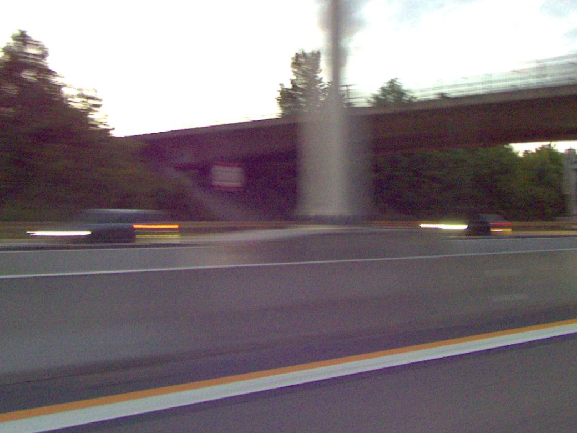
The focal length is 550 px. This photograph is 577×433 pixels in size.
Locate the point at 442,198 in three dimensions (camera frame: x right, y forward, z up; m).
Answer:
(13.44, 49.69, 1.56)

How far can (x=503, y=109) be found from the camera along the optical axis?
3041 centimetres

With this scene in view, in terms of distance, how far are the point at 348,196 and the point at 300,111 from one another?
2607 cm

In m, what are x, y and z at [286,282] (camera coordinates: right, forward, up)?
(-0.04, 6.12, -0.71)

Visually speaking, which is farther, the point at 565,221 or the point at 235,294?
the point at 565,221

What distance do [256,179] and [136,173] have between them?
1365 cm

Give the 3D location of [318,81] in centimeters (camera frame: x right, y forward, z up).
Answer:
(49, 924, 219)

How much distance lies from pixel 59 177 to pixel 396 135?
21127 millimetres

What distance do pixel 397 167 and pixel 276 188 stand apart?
1095cm

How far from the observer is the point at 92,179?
33780 mm

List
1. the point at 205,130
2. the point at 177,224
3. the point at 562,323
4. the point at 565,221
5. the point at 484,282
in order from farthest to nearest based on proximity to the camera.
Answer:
1. the point at 565,221
2. the point at 205,130
3. the point at 177,224
4. the point at 484,282
5. the point at 562,323

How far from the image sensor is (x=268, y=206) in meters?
41.3

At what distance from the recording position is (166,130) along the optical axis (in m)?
40.1

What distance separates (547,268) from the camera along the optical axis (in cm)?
908

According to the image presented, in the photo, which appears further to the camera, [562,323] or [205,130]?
[205,130]

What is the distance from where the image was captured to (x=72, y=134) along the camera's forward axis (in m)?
36.2

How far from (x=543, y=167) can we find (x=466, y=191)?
15.5 metres

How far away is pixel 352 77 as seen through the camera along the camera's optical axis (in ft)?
30.5

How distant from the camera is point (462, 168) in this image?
1940 inches

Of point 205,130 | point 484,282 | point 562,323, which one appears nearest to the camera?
point 562,323

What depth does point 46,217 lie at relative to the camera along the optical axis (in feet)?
101

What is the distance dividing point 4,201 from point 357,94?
27643mm

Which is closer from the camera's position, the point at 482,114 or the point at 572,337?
the point at 572,337
